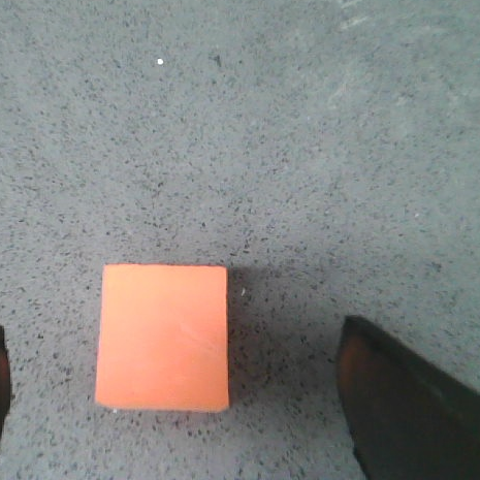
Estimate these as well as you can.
The distance separating the orange cube located at 163,336 from the fingertips is 11.7 centimetres.
